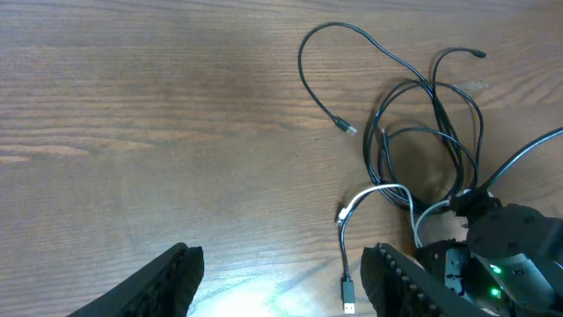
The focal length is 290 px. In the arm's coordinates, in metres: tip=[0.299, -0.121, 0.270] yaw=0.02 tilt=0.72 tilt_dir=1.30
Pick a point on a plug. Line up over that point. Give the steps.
Plug: pixel (347, 283)
Where the gripper would land: (228, 234)
Gap right in the picture ~ 0.155 m
Gap up in the picture ~ -0.062 m
Picture right, in the arm's axes = (cos(yaw), sin(yaw)) = (cos(0.02), sin(0.02)) = (1.000, 0.020)
Picture up, in the arm's axes = (-sin(yaw), cos(yaw)) = (-0.020, 1.000)
Move = gap right * picture right + gap up * picture up = 0.155 * (1.000, 0.020) + (-0.062) * (-0.020, 1.000) = (0.156, -0.059) m
New position = tip + move = (0.299, -0.121) + (0.156, -0.059) = (0.455, -0.180) m
Length of the move = sqrt(0.156**2 + (-0.059)**2) = 0.167 m
Lined up already (within 0.02 m)? 0.167 >= 0.02, so no
